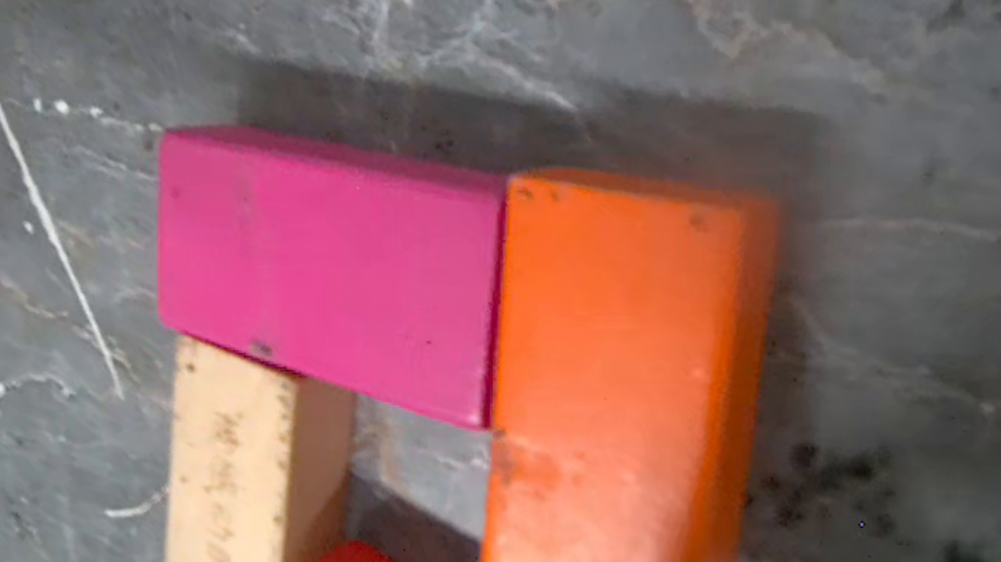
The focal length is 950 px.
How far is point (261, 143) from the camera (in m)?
0.132
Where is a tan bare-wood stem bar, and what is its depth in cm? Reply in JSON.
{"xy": [230, 555], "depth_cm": 14.3}
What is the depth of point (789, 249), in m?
0.110
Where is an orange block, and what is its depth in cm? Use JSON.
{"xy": [612, 438], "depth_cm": 10.7}
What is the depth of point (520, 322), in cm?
11.2
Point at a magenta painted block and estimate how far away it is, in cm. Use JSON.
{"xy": [332, 276], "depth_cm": 12.5}
